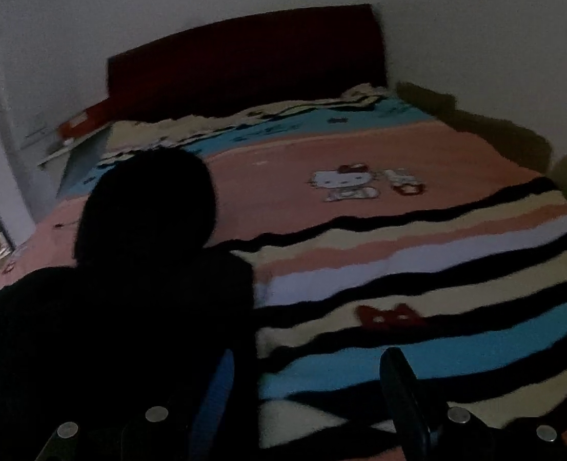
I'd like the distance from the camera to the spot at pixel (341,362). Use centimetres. ~26.4 centimetres.
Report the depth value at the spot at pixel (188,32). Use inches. ~54.6 inches.
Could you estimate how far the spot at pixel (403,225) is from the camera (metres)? ~0.510 metres.
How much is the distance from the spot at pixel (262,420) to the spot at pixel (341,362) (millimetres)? ~88 millimetres.
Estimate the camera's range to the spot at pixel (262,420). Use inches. ~9.1 inches.
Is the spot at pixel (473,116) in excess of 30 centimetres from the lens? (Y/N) Y.
